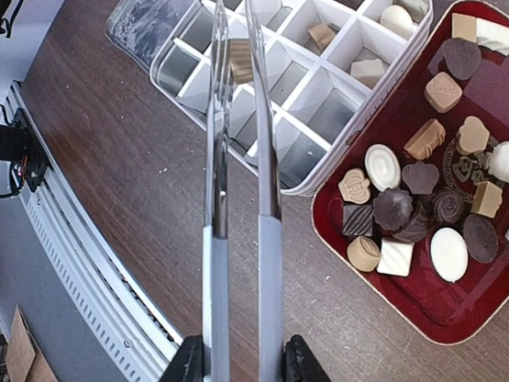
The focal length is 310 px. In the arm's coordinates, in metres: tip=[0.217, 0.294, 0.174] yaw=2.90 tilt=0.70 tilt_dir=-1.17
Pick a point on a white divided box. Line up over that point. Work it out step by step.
White divided box: pixel (321, 106)
Spot straight below the gripper: (244, 349)
Offset right in the image ~ -0.003 m
Offset up in the image ~ 0.134 m
Image right, in the arm's axes = (cos(yaw), sin(yaw)) = (cos(2.90), sin(2.90)) = (-0.971, 0.239)
Image up, in the arm's axes = (-sin(yaw), cos(yaw)) = (-0.239, -0.971)
Move = offset right * image right + offset up * image up = -0.003 * (-0.971, 0.239) + 0.134 * (-0.239, -0.971) = (-0.029, -0.131) m
Target = tip + move = (0.217, 0.294) + (-0.029, -0.131) = (0.188, 0.163) m
Distance to move = sqrt((-0.029)**2 + (-0.131)**2) = 0.134 m
Lined up before the move (within 0.02 m)? 0.134 >= 0.02, so no
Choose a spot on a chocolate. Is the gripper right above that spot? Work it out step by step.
Chocolate: pixel (480, 235)
Spot straight below the gripper: (244, 349)
Offset right in the image ~ 0.112 m
Offset up in the image ~ 0.025 m
Image right, in the arm's axes = (cos(yaw), sin(yaw)) = (cos(2.90), sin(2.90)) = (-0.971, 0.239)
Image up, in the arm's axes = (-sin(yaw), cos(yaw)) = (-0.239, -0.971)
Move = offset right * image right + offset up * image up = 0.112 * (-0.971, 0.239) + 0.025 * (-0.239, -0.971) = (-0.115, 0.002) m
Target = tip + move = (0.217, 0.294) + (-0.115, 0.002) = (0.102, 0.296) m
Distance to move = sqrt((-0.115)**2 + 0.002**2) = 0.115 m
Lined up (within 0.02 m)? 0.115 >= 0.02, so no
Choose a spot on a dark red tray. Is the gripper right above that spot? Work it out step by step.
Dark red tray: pixel (448, 312)
Spot straight below the gripper: (244, 349)
Offset right in the image ~ 0.093 m
Offset up in the image ~ -0.036 m, ignoring height (the point only appears above the landing spot because of the viewpoint)
Image right, in the arm's axes = (cos(yaw), sin(yaw)) = (cos(2.90), sin(2.90)) = (-0.971, 0.239)
Image up, in the arm's axes = (-sin(yaw), cos(yaw)) = (-0.239, -0.971)
Move = offset right * image right + offset up * image up = 0.093 * (-0.971, 0.239) + (-0.036) * (-0.239, -0.971) = (-0.082, 0.057) m
Target = tip + move = (0.217, 0.294) + (-0.082, 0.057) = (0.135, 0.351) m
Distance to move = sqrt((-0.082)**2 + 0.057**2) = 0.100 m
Lined up (within 0.02 m)? 0.100 >= 0.02, so no
